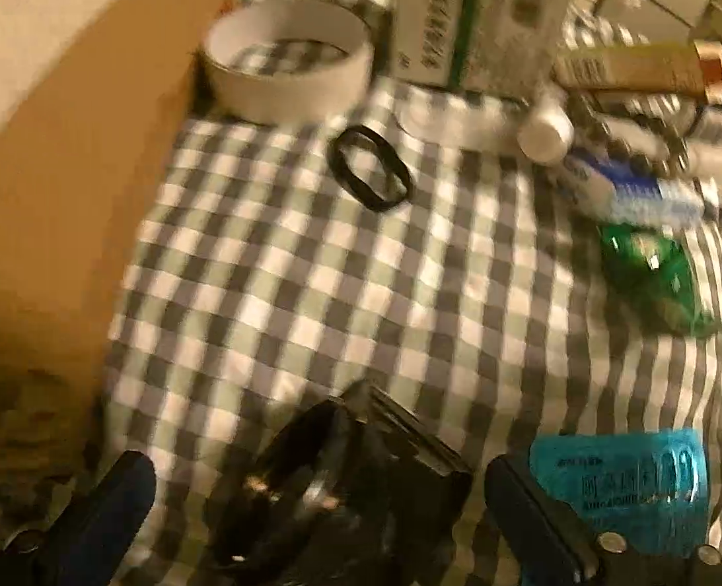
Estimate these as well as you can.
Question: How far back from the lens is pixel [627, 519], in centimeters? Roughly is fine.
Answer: 11

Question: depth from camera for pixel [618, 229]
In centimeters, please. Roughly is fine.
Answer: 15

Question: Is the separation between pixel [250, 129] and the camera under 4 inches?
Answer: nope

